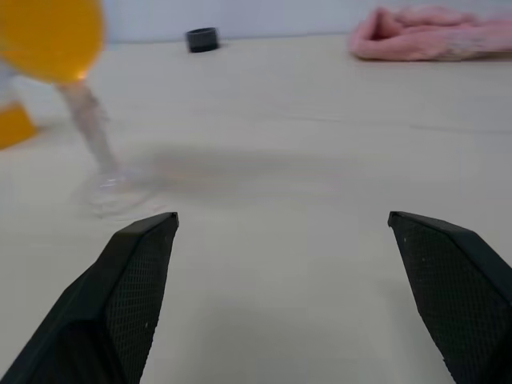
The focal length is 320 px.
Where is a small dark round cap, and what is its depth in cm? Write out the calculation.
Pixel: (203, 40)
Endpoints: (187, 42), (217, 37)
Size in the image = sqrt((217 - 187)**2 + (42 - 37)**2) = 30 px
True size ~ 5.9 cm
Depth = focal length * true size / size in the image = 320 * 5.9 / 30 = 62.9 cm
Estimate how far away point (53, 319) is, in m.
0.057
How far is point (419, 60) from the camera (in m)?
0.405
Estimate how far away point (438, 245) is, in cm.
7.6
